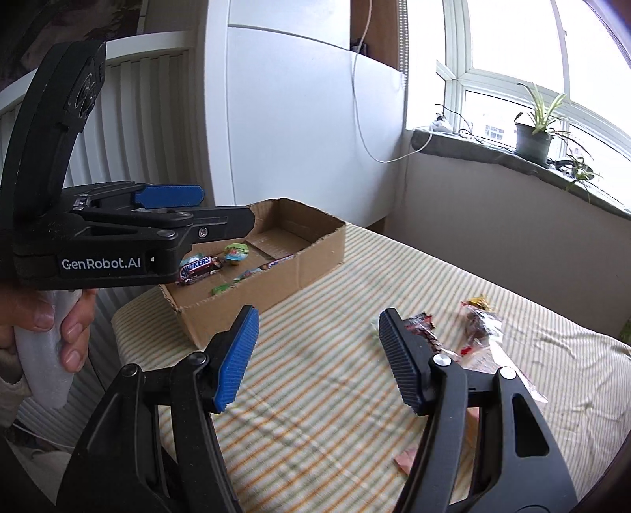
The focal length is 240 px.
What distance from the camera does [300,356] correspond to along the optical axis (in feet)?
0.739

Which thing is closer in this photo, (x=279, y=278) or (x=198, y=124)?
(x=279, y=278)

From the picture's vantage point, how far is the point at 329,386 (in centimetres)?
19.7

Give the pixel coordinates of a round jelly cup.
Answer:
[236, 253]

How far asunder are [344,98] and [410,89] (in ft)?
1.167

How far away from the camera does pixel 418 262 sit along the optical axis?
14.38 inches

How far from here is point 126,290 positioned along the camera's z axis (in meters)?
0.400

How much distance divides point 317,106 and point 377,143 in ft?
0.875

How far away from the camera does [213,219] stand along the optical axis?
126 millimetres

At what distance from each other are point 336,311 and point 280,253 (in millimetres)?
143

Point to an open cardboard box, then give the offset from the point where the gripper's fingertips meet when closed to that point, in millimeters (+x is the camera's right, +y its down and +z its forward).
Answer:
(316, 253), offset (-2, -32, 173)

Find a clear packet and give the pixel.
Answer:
(479, 328)

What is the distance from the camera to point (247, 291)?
0.784 feet

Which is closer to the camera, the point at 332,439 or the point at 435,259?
the point at 332,439

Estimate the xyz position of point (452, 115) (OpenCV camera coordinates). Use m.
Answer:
(0.769, -0.764, 1.070)

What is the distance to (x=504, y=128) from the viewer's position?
93.9cm

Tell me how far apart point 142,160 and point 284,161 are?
0.914ft

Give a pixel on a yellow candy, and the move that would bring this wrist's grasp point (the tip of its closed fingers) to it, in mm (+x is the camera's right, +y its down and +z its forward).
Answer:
[477,303], offset (218, 37, 144)

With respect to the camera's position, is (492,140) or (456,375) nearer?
(456,375)

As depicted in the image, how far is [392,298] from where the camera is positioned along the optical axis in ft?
0.988

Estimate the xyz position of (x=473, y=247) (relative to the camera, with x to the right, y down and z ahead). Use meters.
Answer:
(0.508, -0.006, 0.673)
